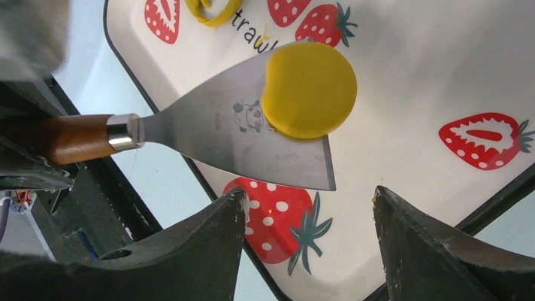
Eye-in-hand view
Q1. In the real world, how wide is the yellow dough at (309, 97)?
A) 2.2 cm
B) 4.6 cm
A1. B

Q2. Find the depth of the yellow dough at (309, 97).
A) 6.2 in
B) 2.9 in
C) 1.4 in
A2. A

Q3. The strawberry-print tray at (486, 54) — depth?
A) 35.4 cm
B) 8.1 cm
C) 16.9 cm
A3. C

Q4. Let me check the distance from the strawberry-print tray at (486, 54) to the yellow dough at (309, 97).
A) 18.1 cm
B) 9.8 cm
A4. B

